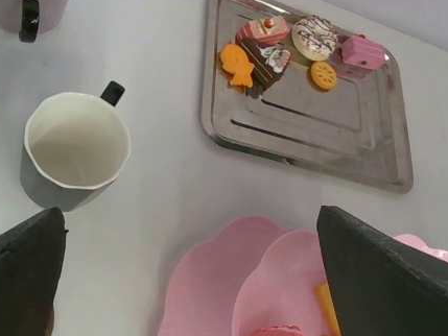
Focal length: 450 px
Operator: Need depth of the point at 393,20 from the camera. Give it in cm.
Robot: 79.6 centimetres.
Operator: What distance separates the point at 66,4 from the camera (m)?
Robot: 0.463 metres.
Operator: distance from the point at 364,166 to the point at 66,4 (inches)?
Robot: 17.7 inches.
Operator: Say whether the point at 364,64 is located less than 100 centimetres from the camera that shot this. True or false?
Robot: True.
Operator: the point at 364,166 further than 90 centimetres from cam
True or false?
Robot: False.
